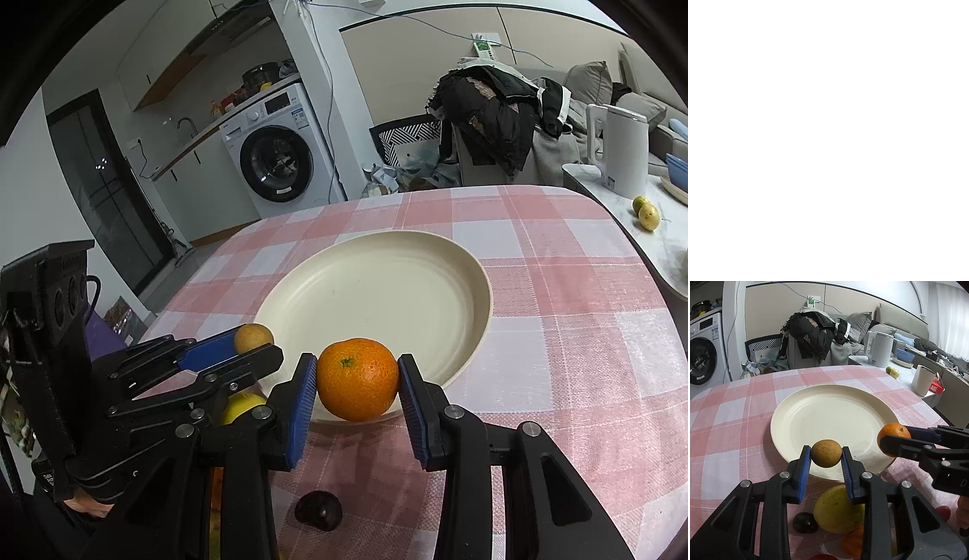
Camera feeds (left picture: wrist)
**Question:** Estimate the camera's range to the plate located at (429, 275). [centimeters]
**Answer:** 23.3

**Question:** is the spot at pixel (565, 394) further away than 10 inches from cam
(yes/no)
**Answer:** no

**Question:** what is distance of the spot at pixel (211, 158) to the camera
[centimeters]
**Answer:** 166.7

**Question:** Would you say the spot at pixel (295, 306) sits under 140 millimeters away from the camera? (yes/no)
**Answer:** no

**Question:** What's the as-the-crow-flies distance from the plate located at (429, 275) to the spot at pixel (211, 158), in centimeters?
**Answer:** 217.8

